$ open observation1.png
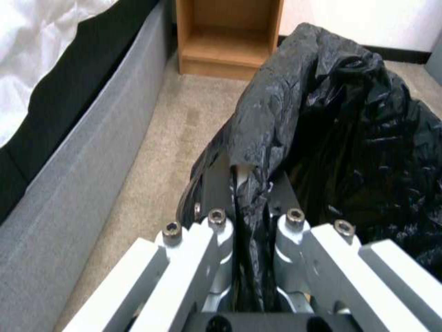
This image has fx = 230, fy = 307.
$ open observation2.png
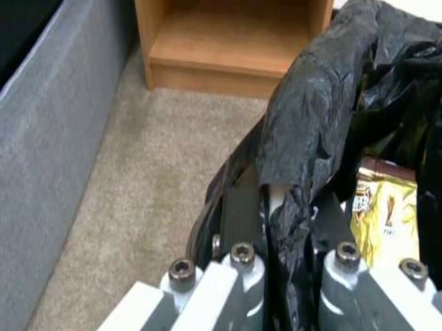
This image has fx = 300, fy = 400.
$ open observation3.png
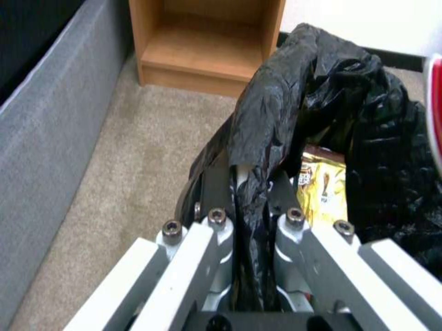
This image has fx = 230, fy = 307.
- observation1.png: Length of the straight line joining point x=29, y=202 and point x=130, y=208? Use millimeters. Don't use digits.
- Two hundred thirty-six millimetres.
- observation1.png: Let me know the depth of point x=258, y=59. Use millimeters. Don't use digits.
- Nine hundred forty-one millimetres.
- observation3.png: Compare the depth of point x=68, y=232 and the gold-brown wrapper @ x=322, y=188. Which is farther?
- Point x=68, y=232.
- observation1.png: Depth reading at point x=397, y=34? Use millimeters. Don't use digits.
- One thousand ninety-six millimetres.
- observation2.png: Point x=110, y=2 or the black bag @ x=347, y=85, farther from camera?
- Point x=110, y=2.
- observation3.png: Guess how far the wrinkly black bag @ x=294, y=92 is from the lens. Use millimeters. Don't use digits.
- One hundred twenty-six millimetres.
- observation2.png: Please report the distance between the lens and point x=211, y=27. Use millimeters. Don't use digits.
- Seven hundred sixty-four millimetres.
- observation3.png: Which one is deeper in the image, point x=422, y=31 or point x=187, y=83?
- Point x=422, y=31.
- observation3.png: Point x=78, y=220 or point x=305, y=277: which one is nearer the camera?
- Point x=305, y=277.
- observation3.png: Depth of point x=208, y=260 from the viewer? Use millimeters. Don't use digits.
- Seventy-eight millimetres.
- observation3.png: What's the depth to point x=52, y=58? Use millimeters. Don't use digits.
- Four hundred twelve millimetres.
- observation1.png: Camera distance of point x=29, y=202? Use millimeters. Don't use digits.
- Three hundred fifty-four millimetres.
